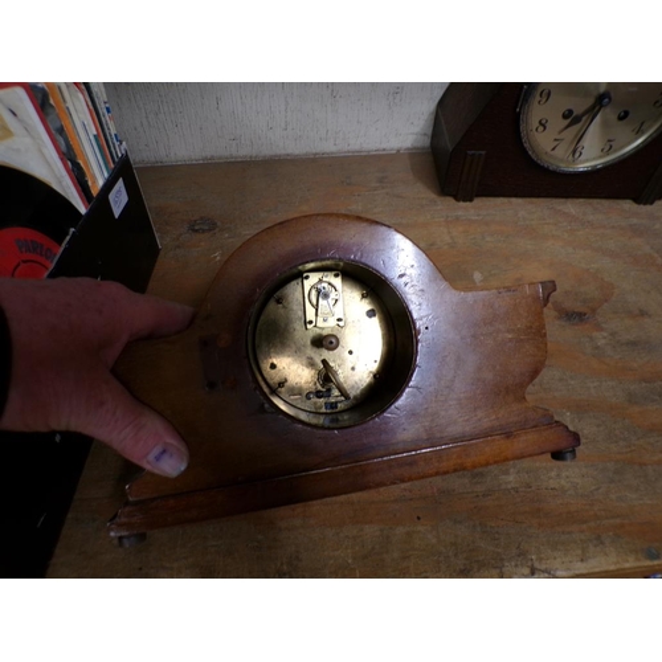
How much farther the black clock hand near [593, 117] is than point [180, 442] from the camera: 17.0 centimeters.
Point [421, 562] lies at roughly 43.1 centimeters from the camera.
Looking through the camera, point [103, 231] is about 46.8 centimeters away.
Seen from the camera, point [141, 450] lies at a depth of 36.9 centimeters.
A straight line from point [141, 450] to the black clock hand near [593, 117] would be 47.9 centimeters long.
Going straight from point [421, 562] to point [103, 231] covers 34.3 centimeters.
